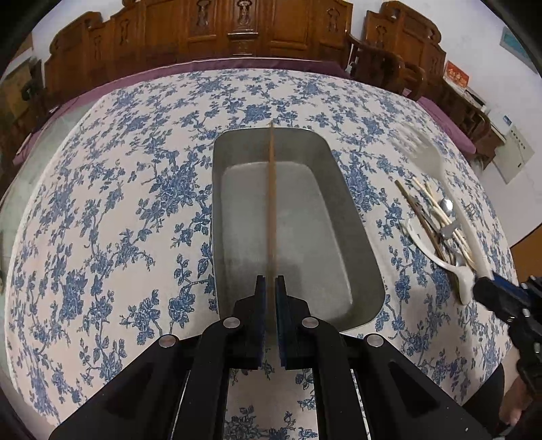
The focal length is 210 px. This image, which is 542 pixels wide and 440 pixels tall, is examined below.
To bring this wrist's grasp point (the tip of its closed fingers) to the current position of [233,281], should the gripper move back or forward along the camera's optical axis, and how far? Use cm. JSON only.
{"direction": "forward", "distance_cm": 5.3}

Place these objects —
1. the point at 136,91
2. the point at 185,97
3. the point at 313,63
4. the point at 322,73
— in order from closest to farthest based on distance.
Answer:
the point at 185,97, the point at 136,91, the point at 322,73, the point at 313,63

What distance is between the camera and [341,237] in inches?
8.08

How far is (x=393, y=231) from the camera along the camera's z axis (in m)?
0.228

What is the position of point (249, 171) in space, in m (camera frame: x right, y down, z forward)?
(-0.026, -0.072, 0.246)

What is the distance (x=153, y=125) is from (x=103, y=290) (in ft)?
0.935

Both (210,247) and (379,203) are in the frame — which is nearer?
(210,247)

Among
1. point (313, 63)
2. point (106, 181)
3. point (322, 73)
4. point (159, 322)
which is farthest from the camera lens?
point (313, 63)

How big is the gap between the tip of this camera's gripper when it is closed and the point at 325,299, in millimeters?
80

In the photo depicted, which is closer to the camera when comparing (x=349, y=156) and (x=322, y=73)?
(x=349, y=156)

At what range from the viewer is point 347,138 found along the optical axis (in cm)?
30.8

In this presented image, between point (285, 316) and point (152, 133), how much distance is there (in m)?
0.348

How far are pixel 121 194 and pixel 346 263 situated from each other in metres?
0.284

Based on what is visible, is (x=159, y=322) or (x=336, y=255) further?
(x=336, y=255)

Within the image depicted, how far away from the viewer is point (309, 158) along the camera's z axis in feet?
0.810

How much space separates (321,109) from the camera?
35.1 cm

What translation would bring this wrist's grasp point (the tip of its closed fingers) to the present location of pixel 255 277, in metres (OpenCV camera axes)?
(-0.013, 0.008, 0.057)

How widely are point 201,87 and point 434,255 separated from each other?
0.538m

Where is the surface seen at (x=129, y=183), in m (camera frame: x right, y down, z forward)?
(-0.188, -0.062, 0.228)

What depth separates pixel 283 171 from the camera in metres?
0.251

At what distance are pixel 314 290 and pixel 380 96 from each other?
0.587 metres

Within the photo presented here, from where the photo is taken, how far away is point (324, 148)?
215 millimetres

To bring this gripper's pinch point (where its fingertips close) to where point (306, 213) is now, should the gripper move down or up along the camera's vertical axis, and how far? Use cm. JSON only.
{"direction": "up", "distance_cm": 5.3}

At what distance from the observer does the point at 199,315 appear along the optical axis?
0.549ft

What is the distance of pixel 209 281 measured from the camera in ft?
0.601

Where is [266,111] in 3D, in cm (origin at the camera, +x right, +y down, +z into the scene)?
(-0.7, -21.0, 32.5)

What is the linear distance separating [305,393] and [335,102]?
49.6cm
